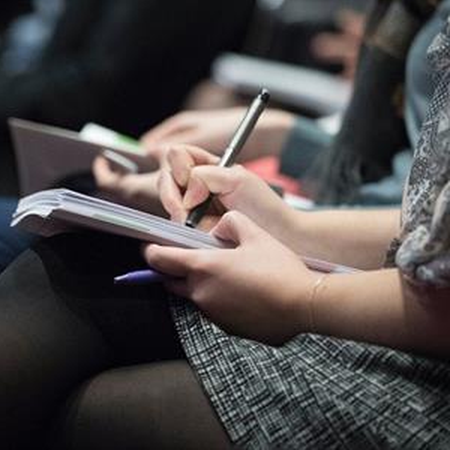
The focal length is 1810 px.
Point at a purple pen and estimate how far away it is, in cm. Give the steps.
Location: (140, 278)
Edge pixels: (114, 279), (165, 276)
Size in pixels = sqrt((165 - 114)^2 + (279 - 276)^2) = 51 px
Physical size: about 4.3 cm
Depth = focal length * physical size / size in pixels = 1810 * 4.3 / 51 = 152.6 cm
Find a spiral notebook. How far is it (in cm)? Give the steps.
Location: (119, 222)
Edge pixels: (20, 204), (356, 270)
Size in pixels = sqrt((356 - 20)^2 + (270 - 204)^2) = 342 px
Physical size: about 28.6 cm
Depth = focal length * physical size / size in pixels = 1810 * 28.6 / 342 = 151.4 cm
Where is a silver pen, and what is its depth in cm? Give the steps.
Location: (233, 150)
Edge pixels: (189, 227), (266, 90)
Size in pixels = sqrt((266 - 189)^2 + (227 - 90)^2) = 157 px
Physical size: about 14.2 cm
Depth = focal length * physical size / size in pixels = 1810 * 14.2 / 157 = 163.7 cm
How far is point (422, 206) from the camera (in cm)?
142.9
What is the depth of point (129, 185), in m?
1.76
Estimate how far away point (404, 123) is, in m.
1.85
